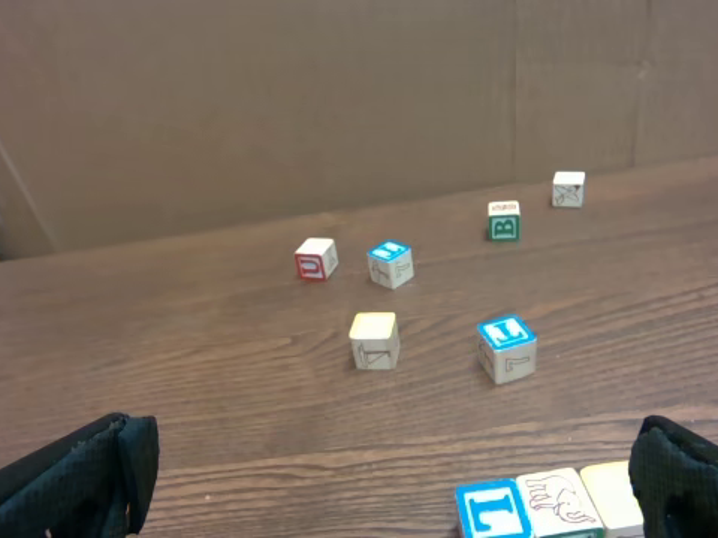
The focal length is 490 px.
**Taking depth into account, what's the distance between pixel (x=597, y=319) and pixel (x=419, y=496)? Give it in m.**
0.193 metres.

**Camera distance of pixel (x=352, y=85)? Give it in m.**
0.549 metres.

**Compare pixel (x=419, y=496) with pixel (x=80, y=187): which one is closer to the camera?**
Pixel (x=419, y=496).

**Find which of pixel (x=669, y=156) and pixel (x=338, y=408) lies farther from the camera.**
Pixel (x=669, y=156).

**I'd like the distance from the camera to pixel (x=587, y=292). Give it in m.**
0.384 metres.

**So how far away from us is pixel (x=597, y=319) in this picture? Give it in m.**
0.353 metres.

